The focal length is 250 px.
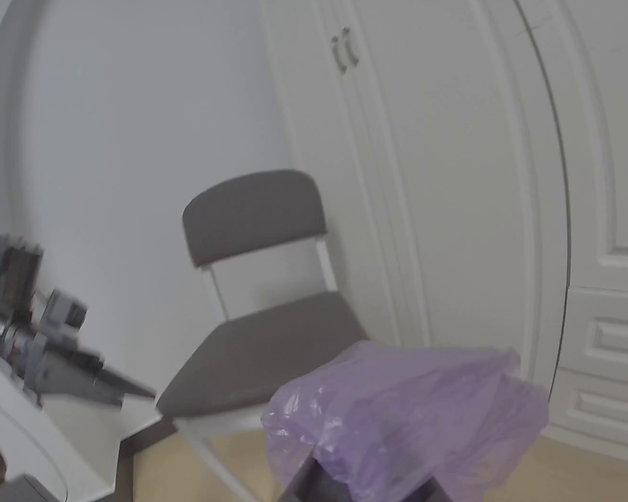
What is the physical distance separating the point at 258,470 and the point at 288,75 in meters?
1.263

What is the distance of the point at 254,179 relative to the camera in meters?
0.656

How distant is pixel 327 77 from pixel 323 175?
0.291 meters

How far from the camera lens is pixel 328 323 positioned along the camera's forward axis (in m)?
0.473

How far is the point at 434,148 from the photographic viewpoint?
442 millimetres

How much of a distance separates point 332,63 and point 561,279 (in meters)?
0.734

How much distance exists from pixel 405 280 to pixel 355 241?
203 mm

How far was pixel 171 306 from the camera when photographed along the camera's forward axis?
868 millimetres

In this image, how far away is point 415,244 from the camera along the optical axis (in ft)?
1.822

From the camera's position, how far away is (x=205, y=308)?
93.4cm

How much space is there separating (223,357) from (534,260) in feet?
2.018

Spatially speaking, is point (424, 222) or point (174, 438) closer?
point (424, 222)

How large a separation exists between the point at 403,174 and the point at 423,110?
14.8cm

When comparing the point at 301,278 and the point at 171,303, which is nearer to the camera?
the point at 171,303

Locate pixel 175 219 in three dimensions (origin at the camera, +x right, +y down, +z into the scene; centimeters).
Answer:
(-51.8, -12.5, 88.4)

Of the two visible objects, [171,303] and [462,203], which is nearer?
[462,203]

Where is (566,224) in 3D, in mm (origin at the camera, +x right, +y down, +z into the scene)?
(394, -57, 265)

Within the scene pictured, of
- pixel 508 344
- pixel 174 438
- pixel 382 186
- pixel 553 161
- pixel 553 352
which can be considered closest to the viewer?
pixel 553 161

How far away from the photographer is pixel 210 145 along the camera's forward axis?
93.4 centimetres

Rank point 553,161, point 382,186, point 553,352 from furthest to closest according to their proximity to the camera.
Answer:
1. point 382,186
2. point 553,352
3. point 553,161

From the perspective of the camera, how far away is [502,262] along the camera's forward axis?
0.382 m

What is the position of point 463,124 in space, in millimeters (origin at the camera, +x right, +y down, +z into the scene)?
(260, -241, 375)

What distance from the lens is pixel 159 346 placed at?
0.835 m
